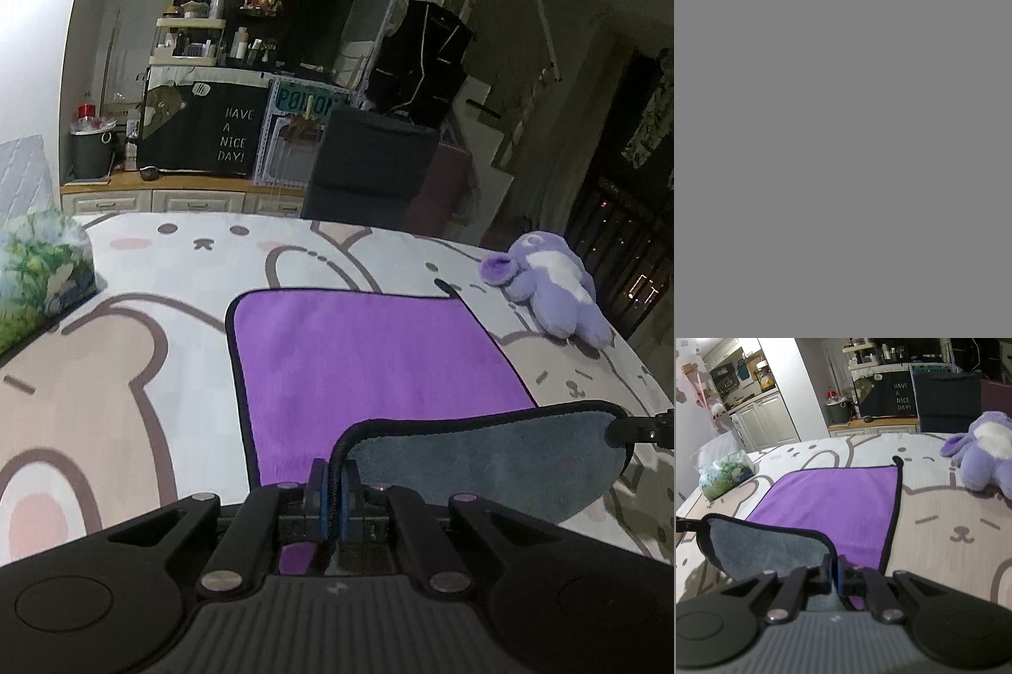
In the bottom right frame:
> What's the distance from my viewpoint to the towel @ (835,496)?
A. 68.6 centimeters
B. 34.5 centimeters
B
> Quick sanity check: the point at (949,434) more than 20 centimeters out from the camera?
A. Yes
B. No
A
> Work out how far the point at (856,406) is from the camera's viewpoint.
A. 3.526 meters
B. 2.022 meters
B
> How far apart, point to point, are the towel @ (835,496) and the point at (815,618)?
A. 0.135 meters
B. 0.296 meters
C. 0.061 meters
B
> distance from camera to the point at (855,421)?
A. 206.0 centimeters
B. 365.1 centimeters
A
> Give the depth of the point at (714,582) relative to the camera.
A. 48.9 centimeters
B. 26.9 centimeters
B
